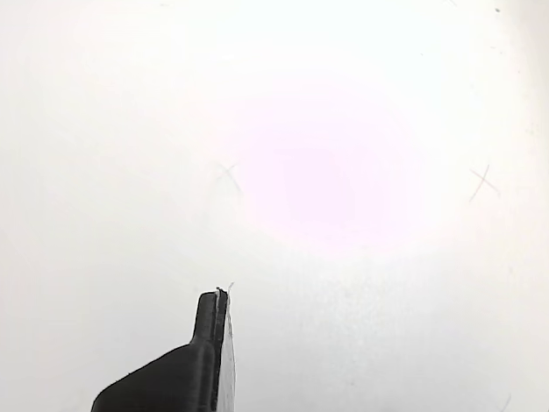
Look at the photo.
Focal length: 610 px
What's the camera depth reading for the spot at pixel 266,346? (Unit: millimetres) Number only. 222
Give me the direct distance from the spot at pixel 153,218 to the spot at pixel 140,210. (Unit: millimetres) Number only. 6
Need to know if the spot at pixel 267,13 is further from the camera than the spot at pixel 140,210. Return a boolean. True
Out of the spot at pixel 305,13 and the spot at pixel 153,218, which one is the farther away? spot at pixel 305,13
